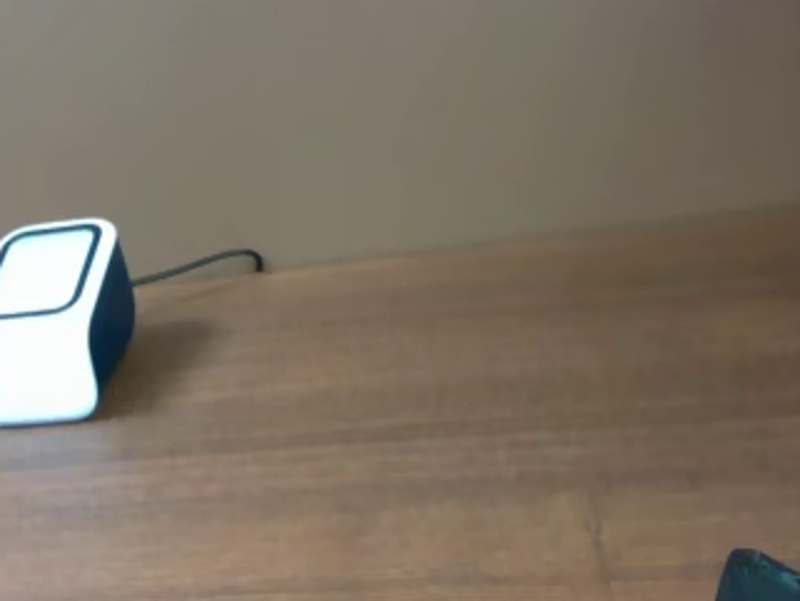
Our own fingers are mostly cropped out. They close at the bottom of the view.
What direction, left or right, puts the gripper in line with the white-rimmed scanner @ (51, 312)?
left
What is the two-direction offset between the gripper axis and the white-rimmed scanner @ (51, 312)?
Left by 16.7 centimetres, down by 14.4 centimetres
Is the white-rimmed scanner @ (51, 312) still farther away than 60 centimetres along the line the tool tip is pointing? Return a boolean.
False
